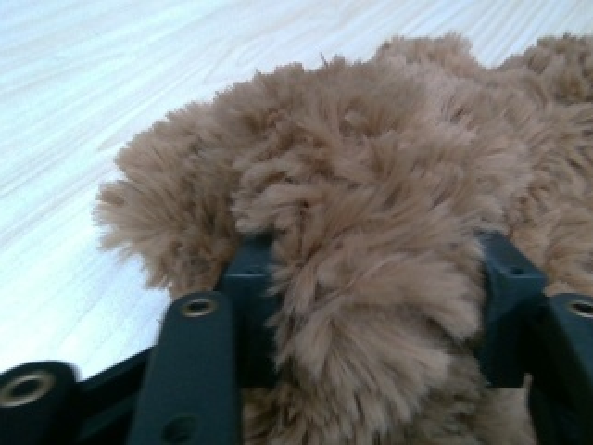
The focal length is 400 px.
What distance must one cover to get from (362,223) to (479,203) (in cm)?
2.7

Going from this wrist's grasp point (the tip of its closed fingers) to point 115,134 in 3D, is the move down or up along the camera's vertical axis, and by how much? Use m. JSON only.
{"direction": "up", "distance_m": 0.055}

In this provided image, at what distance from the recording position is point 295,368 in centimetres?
7.7

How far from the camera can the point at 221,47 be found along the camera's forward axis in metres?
0.269

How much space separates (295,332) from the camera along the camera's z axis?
77 millimetres

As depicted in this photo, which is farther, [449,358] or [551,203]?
[551,203]

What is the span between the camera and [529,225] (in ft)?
0.308

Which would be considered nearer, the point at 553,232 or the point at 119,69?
the point at 553,232

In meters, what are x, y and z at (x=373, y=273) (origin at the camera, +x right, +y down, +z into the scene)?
(0.015, 0.010, 0.076)

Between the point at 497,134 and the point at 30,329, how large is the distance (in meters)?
0.184

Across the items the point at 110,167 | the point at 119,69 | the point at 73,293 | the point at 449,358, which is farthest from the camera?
the point at 119,69

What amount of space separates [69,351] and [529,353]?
16.5 cm

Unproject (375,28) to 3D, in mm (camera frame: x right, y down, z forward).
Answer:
(59, -144, 295)

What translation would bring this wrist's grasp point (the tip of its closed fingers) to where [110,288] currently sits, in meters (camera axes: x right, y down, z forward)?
(-0.099, 0.021, 0.068)

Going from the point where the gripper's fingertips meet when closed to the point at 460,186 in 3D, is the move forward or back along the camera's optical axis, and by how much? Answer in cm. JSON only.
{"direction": "back", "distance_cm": 2.8}

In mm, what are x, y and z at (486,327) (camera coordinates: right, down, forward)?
(37, 20, 74)

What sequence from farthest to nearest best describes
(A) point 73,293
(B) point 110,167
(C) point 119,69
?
(C) point 119,69, (B) point 110,167, (A) point 73,293

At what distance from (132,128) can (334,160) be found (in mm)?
174

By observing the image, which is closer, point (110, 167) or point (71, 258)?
point (71, 258)

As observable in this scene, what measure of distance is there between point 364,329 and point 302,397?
0.71 inches

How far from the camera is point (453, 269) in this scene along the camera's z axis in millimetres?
77

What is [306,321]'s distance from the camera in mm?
76

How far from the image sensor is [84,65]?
24.9 centimetres

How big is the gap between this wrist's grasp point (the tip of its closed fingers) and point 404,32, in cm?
24.5

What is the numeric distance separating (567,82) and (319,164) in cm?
9.9

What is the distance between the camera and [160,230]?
4.43 inches

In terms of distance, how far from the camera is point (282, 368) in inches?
3.09
